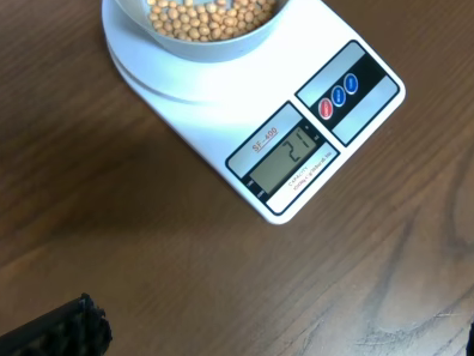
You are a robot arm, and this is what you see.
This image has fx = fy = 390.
the bowl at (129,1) above/below tool axis (wrist cam) = up 71 millimeters
L/R of the bowl w.r.t. gripper = left
distance from fingertips to the scale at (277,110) = 209 millimeters
